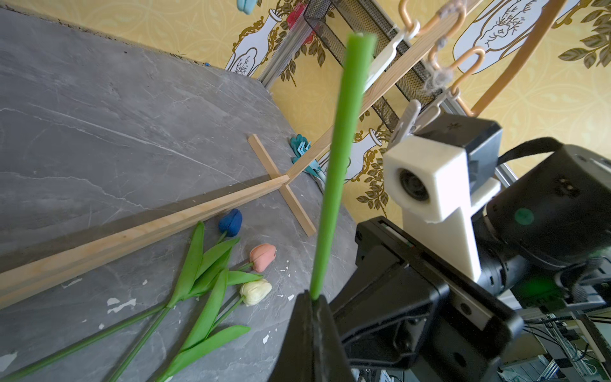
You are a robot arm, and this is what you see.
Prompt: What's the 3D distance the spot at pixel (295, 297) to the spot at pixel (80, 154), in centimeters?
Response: The distance from the spot at pixel (295, 297) to the spot at pixel (80, 154) is 37.0 centimeters.

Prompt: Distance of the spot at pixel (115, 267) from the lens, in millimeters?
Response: The estimated depth of the spot at pixel (115, 267) from the camera is 238 millimeters.

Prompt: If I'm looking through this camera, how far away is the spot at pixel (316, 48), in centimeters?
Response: Looking through the camera, the spot at pixel (316, 48) is about 73.5 centimeters away.

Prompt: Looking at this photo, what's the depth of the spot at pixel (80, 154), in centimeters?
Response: From where the picture was taken, the spot at pixel (80, 154) is about 27.2 centimeters away.

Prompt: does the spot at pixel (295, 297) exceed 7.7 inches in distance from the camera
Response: yes

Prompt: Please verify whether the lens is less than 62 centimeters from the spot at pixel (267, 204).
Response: yes

